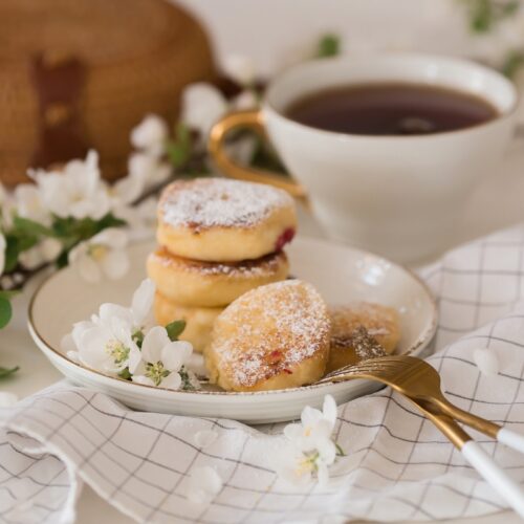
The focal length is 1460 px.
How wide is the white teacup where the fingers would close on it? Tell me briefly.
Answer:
Width-wise, the white teacup comes in at 9.1 centimeters.
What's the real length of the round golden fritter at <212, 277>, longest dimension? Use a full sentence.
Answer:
The longest measurement of the round golden fritter at <212, 277> is around 5.3 centimeters.
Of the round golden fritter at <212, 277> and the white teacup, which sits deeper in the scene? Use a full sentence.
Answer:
Measured from the camera, the farther of the round golden fritter at <212, 277> and the white teacup is the white teacup.
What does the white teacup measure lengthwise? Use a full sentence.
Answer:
Judging from the image, the white teacup is about 13.4 centimeters long.
